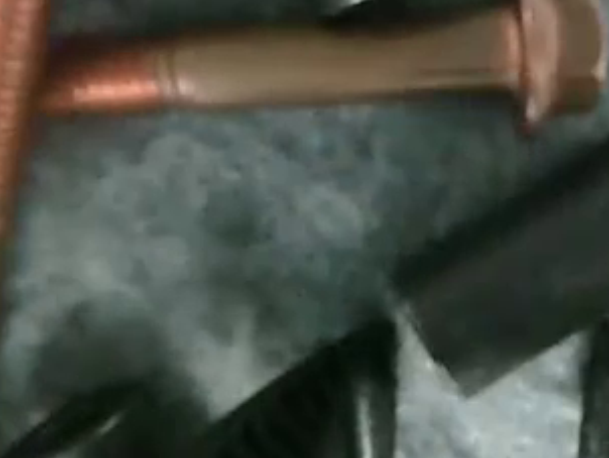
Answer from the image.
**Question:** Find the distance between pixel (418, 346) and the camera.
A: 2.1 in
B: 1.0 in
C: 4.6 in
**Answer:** C

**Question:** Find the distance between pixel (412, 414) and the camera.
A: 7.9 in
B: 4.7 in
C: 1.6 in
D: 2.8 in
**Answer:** B

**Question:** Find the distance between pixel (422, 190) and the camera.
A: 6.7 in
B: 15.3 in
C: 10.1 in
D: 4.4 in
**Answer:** D

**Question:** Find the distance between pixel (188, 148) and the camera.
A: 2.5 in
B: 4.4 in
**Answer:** B

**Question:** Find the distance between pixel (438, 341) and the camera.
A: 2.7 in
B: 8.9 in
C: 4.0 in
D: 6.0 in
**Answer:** C

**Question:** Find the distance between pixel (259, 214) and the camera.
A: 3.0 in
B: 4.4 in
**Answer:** B

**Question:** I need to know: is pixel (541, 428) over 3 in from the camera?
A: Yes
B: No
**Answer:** A

